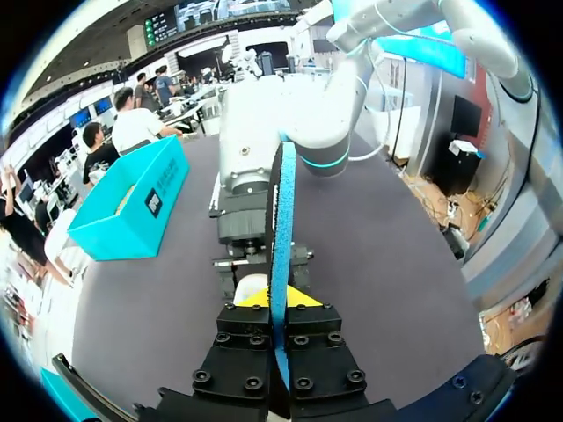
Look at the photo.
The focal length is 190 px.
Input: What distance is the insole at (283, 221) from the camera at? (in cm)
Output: 8.5 centimetres.
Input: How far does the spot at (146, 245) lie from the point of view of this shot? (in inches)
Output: 12.4 inches.
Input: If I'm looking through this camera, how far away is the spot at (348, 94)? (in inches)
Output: 11.6 inches.
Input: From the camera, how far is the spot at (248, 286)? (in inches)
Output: 7.0 inches.
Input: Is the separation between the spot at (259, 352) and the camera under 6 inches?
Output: Yes.
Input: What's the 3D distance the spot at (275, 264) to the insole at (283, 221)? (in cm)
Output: 2.1 centimetres.
